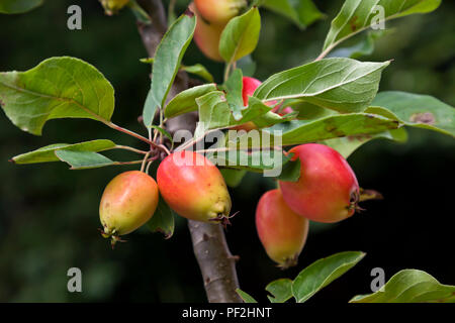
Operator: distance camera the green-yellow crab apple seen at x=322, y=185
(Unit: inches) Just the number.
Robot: 13.4
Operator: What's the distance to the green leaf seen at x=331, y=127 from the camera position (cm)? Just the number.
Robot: 30.0
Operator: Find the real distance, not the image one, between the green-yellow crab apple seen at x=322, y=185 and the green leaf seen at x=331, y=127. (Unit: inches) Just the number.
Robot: 1.9
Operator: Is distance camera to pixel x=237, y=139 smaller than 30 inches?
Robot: Yes
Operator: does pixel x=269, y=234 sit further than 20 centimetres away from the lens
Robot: Yes
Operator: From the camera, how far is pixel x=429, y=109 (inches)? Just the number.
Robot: 14.4
